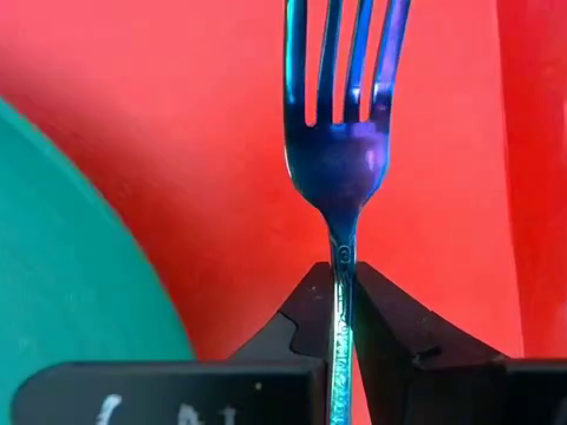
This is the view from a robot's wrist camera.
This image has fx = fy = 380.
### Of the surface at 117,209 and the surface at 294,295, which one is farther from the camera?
That's the surface at 117,209.

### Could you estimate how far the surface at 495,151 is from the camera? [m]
The surface at 495,151 sits about 0.129 m away.

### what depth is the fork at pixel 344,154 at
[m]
Estimated at 0.095 m.

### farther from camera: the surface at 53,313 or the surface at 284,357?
The surface at 53,313, I'd say.

